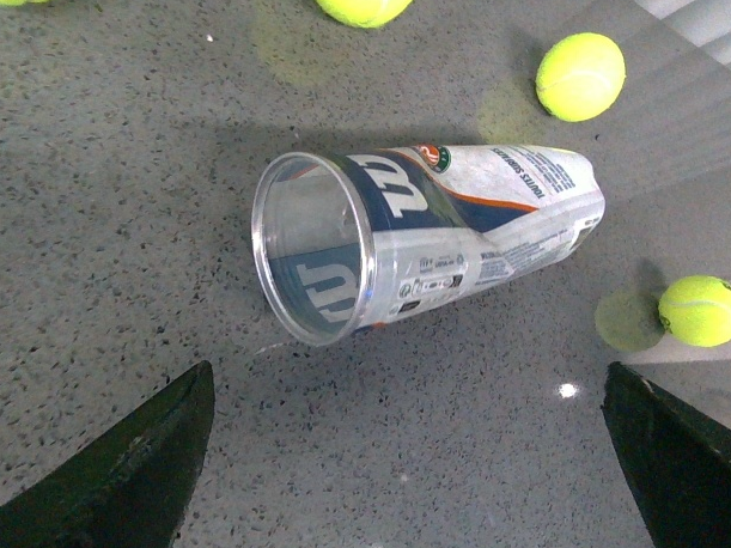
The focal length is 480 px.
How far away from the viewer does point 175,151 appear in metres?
0.201

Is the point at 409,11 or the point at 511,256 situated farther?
the point at 409,11

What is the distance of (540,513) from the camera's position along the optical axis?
0.293 m

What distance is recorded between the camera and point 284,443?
19.9cm

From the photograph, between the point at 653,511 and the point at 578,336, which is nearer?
the point at 653,511

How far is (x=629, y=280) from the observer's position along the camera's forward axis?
17.58 inches

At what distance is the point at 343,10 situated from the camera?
0.842 ft

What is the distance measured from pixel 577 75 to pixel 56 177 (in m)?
0.363

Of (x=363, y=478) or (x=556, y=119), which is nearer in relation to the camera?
(x=363, y=478)

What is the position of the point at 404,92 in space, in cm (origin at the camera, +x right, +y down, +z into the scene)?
(2.5, -11.5, 30.5)

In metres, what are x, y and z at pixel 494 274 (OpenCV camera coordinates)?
(0.060, 0.000, 0.224)

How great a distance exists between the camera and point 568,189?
0.274 m

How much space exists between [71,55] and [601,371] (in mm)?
395

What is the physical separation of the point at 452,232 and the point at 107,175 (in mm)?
137

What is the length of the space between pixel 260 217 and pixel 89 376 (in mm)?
94

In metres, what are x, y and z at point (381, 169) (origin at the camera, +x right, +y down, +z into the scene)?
(0.006, -0.041, 0.187)

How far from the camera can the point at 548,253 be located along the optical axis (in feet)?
0.844

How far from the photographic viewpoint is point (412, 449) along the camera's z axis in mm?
240

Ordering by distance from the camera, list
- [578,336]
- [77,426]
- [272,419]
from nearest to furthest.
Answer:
[77,426]
[272,419]
[578,336]

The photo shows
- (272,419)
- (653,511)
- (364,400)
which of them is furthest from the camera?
(364,400)

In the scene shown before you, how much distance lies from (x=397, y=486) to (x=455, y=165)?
0.158m

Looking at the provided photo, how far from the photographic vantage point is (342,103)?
0.268m

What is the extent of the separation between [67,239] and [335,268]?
0.113 meters
